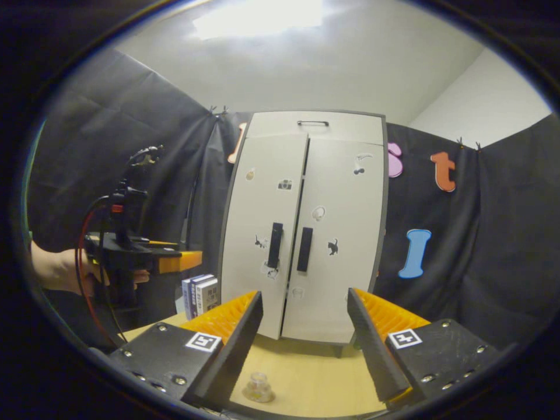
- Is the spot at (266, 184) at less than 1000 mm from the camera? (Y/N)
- Y
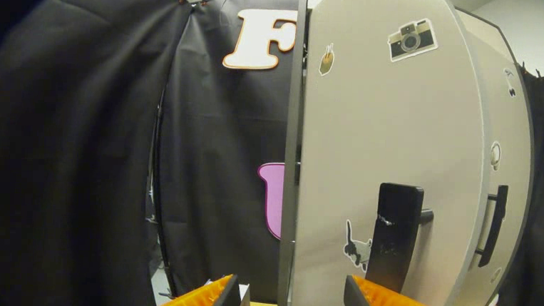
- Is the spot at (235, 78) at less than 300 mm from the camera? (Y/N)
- N
